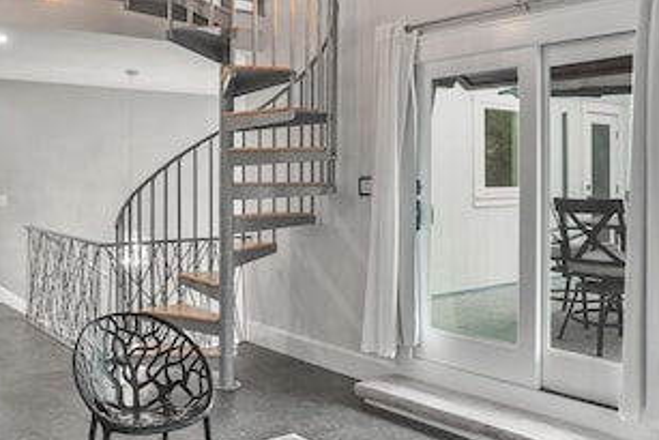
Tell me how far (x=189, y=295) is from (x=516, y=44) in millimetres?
4566

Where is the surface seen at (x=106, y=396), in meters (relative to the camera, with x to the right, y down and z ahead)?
(-0.98, 0.77, 3.22)

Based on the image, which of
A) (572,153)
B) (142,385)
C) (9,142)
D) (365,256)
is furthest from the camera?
(9,142)

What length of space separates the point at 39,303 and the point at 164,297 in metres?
1.54

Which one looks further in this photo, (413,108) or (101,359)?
(413,108)

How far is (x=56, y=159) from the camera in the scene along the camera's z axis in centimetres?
843

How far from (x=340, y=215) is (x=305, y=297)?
30.1 inches

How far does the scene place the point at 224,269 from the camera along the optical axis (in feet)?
15.9

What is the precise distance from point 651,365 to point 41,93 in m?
7.08

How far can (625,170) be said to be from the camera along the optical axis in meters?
3.84

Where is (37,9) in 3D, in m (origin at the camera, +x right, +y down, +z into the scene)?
(-2.00, -1.44, 4.86)

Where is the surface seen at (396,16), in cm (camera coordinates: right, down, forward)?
(44, -137, 488)

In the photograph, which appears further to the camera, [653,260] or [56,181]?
[56,181]

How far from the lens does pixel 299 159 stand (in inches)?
194

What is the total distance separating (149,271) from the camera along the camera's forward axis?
21.0 feet

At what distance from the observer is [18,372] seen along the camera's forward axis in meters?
5.27

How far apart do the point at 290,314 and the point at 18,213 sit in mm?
4091

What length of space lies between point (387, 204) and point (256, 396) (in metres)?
1.51

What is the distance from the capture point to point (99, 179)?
8.85 m

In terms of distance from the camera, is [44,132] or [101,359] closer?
[101,359]

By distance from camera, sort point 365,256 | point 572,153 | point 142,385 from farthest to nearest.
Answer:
point 365,256 > point 572,153 > point 142,385

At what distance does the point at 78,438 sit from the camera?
3986 mm

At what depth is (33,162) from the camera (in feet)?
27.1
